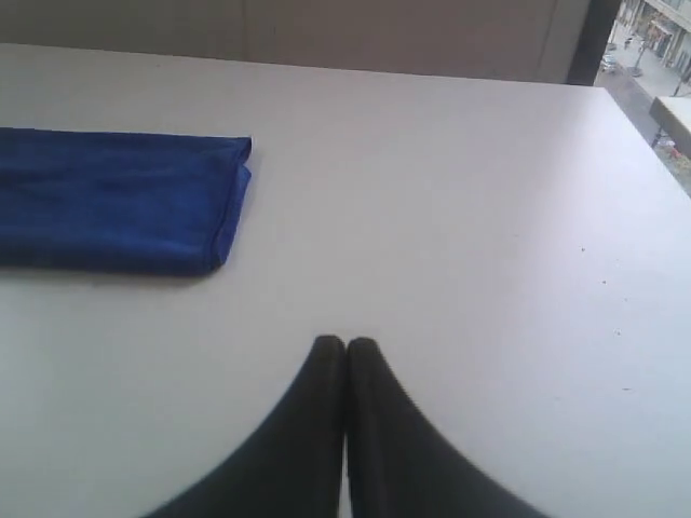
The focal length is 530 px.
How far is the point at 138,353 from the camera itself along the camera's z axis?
0.307 metres

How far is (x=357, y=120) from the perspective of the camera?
0.576 metres

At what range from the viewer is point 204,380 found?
294 millimetres

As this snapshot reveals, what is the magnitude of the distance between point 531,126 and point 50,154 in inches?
18.62

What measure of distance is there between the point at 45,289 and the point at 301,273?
0.165 metres

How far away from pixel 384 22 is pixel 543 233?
68.9 cm

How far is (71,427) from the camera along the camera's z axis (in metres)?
0.268

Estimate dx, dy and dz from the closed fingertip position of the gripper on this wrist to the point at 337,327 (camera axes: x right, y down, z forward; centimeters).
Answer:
(-0.4, 2.5, 20.9)

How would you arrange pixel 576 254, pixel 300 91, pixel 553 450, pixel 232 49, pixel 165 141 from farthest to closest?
1. pixel 232 49
2. pixel 300 91
3. pixel 165 141
4. pixel 576 254
5. pixel 553 450

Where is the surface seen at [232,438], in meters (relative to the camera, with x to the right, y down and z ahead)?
(-0.055, 0.101, 0.266)

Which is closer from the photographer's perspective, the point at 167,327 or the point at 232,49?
the point at 167,327

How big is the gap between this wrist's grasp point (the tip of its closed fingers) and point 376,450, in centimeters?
4.7

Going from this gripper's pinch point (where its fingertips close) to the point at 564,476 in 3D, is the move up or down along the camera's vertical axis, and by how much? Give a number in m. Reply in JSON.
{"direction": "down", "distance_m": 0.083}

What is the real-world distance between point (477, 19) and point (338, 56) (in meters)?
0.266

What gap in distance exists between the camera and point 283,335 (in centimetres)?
32.3

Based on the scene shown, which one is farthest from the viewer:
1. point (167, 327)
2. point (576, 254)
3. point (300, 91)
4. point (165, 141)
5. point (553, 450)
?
point (300, 91)

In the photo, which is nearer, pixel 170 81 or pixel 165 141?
pixel 165 141

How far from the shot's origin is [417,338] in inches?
12.77

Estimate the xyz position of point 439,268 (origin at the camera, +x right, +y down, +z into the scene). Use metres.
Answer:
(0.068, 0.023, 0.379)

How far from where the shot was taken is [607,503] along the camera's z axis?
247 millimetres

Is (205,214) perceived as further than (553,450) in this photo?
Yes

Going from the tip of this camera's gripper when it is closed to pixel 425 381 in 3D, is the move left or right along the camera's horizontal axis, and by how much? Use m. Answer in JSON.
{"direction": "right", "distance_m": 0.046}

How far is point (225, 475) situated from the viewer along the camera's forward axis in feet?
0.220

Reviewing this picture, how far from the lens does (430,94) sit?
64.3cm

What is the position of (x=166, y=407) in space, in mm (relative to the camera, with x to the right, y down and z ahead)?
(-92, 89, 279)

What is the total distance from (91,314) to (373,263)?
18.6 cm

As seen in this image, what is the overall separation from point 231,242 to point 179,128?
0.676 feet
